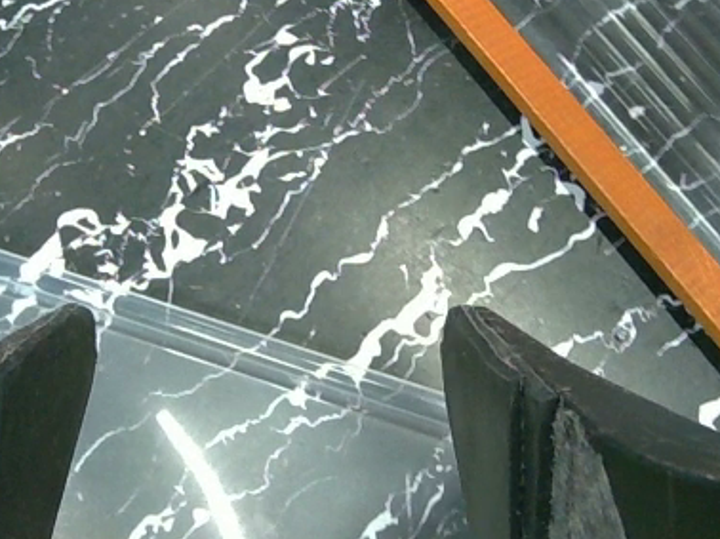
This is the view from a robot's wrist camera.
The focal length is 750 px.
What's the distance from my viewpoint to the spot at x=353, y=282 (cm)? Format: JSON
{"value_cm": 34.3}
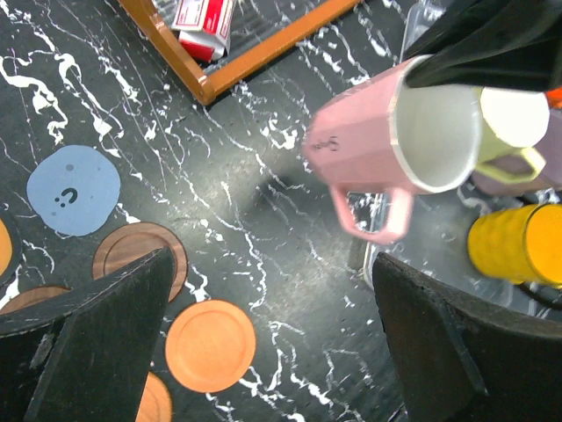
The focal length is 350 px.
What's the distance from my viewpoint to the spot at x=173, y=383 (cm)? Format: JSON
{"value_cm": 33.8}
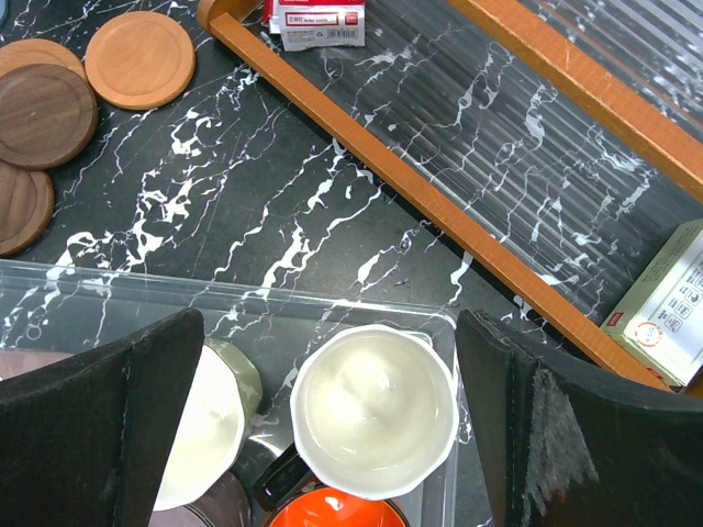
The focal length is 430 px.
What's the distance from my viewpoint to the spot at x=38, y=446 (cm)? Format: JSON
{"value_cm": 6.8}
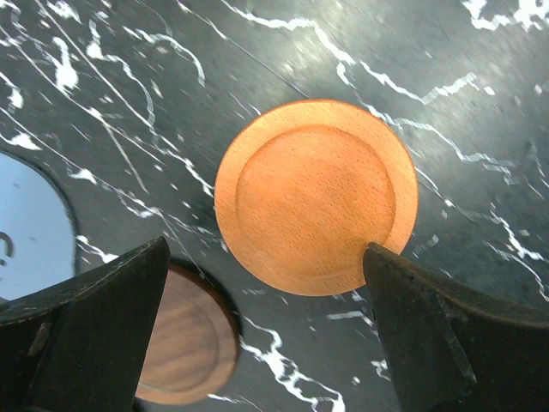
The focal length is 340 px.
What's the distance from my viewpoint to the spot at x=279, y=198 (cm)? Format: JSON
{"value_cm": 15.0}
